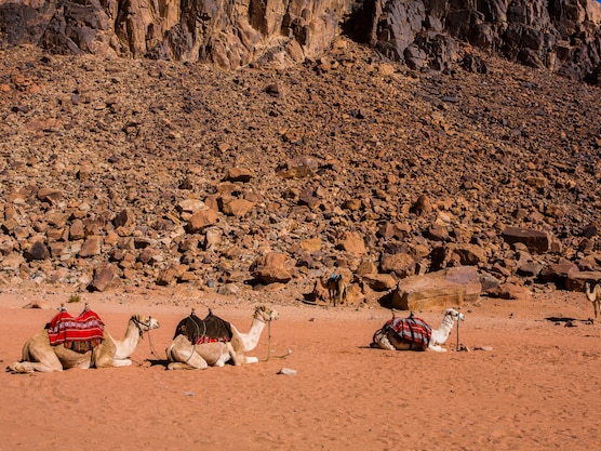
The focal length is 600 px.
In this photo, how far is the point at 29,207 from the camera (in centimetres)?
2411

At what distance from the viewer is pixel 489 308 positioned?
18.5 m

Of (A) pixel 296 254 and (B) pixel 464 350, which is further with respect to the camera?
(A) pixel 296 254

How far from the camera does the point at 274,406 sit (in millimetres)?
7353

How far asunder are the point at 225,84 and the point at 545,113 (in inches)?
804

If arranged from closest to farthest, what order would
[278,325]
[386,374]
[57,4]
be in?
[386,374] < [278,325] < [57,4]

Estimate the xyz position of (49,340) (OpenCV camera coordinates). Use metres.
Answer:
(-3.63, 1.66, 8.72)

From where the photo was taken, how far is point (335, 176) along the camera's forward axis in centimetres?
2843

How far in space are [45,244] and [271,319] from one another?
48.4ft

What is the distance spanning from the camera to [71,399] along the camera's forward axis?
7304mm

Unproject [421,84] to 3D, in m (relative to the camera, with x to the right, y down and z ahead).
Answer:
(8.08, -9.42, 40.30)

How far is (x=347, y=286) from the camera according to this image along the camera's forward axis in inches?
751

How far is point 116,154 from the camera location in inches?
1129

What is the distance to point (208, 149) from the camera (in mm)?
30088

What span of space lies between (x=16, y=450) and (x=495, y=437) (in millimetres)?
4682

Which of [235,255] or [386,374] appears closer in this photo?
[386,374]

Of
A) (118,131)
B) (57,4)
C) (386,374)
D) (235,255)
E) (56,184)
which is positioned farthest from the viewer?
(57,4)

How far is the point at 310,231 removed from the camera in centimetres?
2387

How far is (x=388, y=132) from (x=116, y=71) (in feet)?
54.0

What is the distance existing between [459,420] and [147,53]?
36.0 meters

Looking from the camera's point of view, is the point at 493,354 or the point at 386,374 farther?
the point at 493,354

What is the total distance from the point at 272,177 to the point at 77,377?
66.1ft

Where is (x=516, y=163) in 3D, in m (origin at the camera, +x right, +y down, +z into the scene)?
(11.40, -3.26, 31.77)
